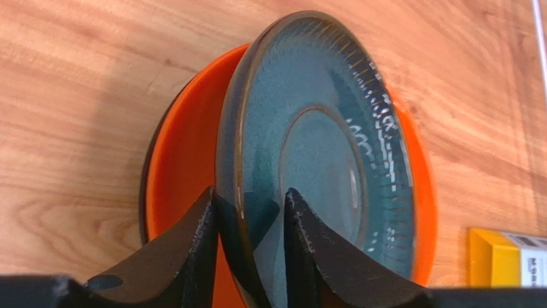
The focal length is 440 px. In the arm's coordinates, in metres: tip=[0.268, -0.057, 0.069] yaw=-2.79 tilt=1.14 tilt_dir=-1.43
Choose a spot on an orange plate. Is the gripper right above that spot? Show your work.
Orange plate: pixel (181, 157)
Where the gripper would land: (252, 197)
Error right in the image ≈ -0.017 m
Error up in the image ≈ 0.018 m
Image right, in the arm's axes = (cos(yaw), sin(yaw)) = (cos(-2.79), sin(-2.79)) = (-0.939, -0.344)
Image up, in the arm's axes = (-sin(yaw), cos(yaw)) = (0.344, -0.939)
Move = error right · image right + error up · image up = -0.017 · (-0.939, -0.344) + 0.018 · (0.344, -0.939) = (0.022, -0.011) m
Goal = tip + move = (0.268, -0.057) + (0.022, -0.011) = (0.290, -0.068) m
Length of the move = √(0.022² + (-0.011)²) = 0.025 m
Lined up (within 0.02 m)? 0.025 ≥ 0.02, so no
